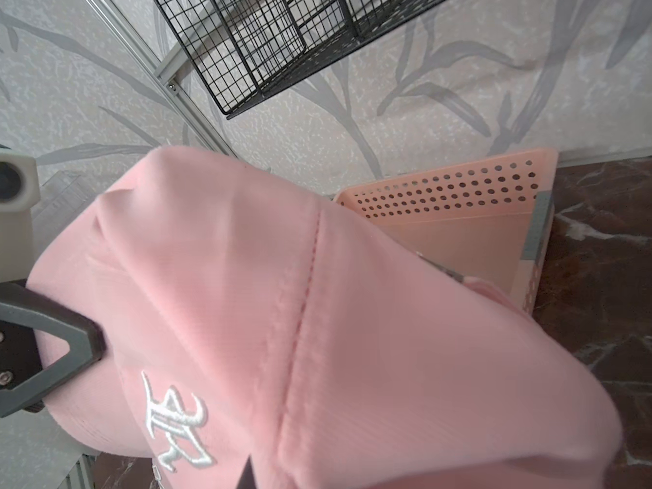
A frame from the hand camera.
### Relative to where the hand is now, is the basket near [469, 213] left or right?
right

### How far ahead of your fingertips is the basket near [469, 213], counting only the way the gripper faces (inches)? No need to be exact. Digits only.
15

